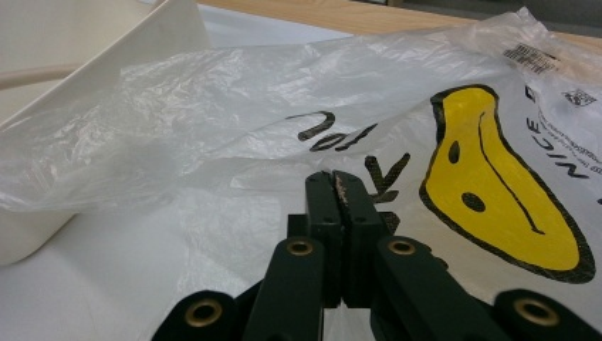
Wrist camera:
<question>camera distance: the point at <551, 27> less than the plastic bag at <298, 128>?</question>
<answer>no</answer>
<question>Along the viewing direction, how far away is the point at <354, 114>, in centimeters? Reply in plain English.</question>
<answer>Seen from the camera, the point at <354, 114> lies at a depth of 24.9 centimeters.</answer>
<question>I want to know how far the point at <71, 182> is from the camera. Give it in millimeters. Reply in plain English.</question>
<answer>In this image, the depth of the point at <71, 182> is roughly 215 millimeters.</answer>
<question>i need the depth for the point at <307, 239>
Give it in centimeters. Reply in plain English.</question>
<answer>Measured from the camera, the point at <307, 239> is 7.2 centimeters away.</answer>
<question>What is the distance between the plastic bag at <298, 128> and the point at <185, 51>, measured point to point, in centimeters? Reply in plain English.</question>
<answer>The straight-line distance between the plastic bag at <298, 128> and the point at <185, 51> is 12.1 centimeters.</answer>
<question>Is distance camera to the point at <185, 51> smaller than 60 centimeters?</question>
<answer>yes</answer>
